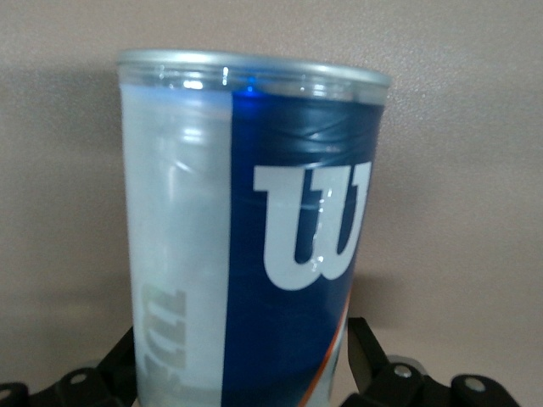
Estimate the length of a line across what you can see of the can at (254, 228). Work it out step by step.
Actual size ≈ 7.5 cm
Opposite edges: (128, 228), (361, 228)
Apparent size = 361 − 128 = 233 px
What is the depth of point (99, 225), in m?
0.142
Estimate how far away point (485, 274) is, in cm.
14.4
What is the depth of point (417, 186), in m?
0.133
